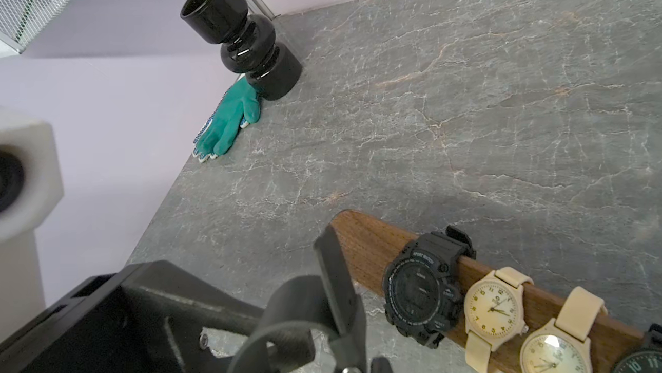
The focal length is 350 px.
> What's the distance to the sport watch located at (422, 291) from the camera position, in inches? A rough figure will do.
9 inches
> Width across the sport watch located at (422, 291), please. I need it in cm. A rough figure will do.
5 centimetres
